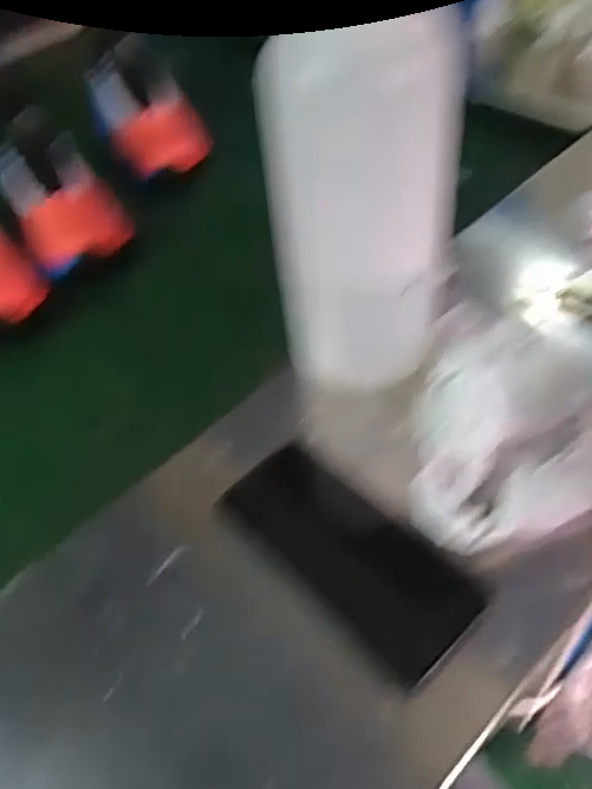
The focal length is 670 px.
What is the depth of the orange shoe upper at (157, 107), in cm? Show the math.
Edges: (104, 52), (183, 173)
Real size parallel to the image plane ≈ 16.0 cm
Size in the image = √((183 − 104)² + (173 − 52)²) = 145 px
Distance = focal length × real size / size in the image = 670 × 16.0 / 145 = 73.9 cm
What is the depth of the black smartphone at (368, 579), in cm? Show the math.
Edges: (263, 460), (452, 647)
Real size parallel to the image plane ≈ 14.7 cm
Size in the image = √((452 − 263)² + (647 − 460)²) = 266 px
Distance = focal length × real size / size in the image = 670 × 14.7 / 266 = 37.0 cm
